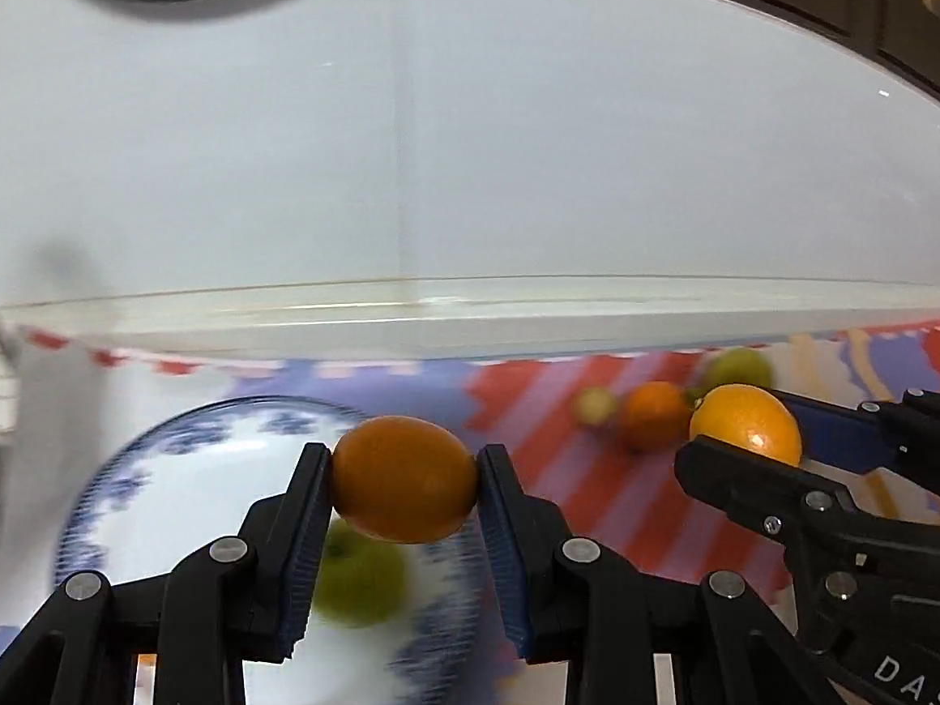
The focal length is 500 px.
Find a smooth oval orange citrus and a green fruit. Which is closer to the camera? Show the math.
Smooth oval orange citrus: pixel (402, 473), depth ≈ 10.3 cm
Green fruit: pixel (740, 363), depth ≈ 26.0 cm
Comparison: 10.3 < 26.0
Closer: smooth oval orange citrus
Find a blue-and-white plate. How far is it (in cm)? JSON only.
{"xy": [348, 693], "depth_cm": 16.7}
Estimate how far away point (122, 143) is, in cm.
23.1
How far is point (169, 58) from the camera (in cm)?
20.4
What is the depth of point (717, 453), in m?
0.118
